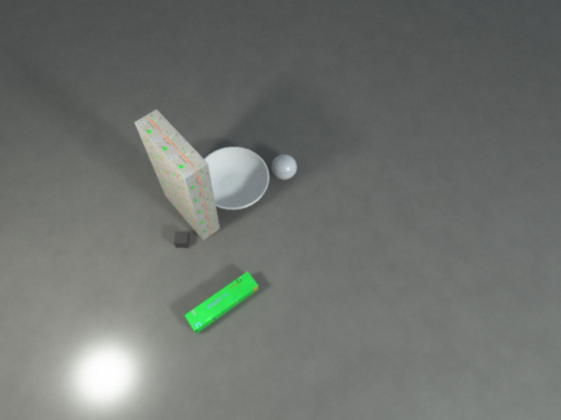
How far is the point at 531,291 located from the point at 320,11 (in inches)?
45.70

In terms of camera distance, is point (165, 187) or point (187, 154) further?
point (165, 187)

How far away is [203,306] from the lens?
872mm

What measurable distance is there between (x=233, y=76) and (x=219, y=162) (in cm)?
36.6

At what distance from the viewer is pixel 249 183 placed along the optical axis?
106.9 cm

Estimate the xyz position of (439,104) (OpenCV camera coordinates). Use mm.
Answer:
(513, -343, 1258)

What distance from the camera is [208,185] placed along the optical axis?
0.79 metres

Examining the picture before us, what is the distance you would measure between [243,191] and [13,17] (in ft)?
3.72

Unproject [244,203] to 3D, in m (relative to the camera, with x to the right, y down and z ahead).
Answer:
(-0.100, -0.017, 1.026)

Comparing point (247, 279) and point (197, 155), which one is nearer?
point (197, 155)

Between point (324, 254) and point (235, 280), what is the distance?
0.803 ft

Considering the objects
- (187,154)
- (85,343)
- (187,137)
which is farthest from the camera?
(187,137)

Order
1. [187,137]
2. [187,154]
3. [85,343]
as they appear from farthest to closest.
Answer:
1. [187,137]
2. [85,343]
3. [187,154]

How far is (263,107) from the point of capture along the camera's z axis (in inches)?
47.48

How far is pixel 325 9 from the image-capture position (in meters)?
1.44

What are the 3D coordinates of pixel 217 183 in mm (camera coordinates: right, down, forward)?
(-181, -76, 1061)

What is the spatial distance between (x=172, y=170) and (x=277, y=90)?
62.1 cm

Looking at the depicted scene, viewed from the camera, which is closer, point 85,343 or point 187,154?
point 187,154

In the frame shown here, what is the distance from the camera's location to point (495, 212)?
3.568ft

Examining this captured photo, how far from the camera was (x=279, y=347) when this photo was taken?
0.88 meters

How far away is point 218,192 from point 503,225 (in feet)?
2.59

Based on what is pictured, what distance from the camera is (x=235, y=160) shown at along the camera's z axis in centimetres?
108.4

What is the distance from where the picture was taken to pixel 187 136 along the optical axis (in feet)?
3.72
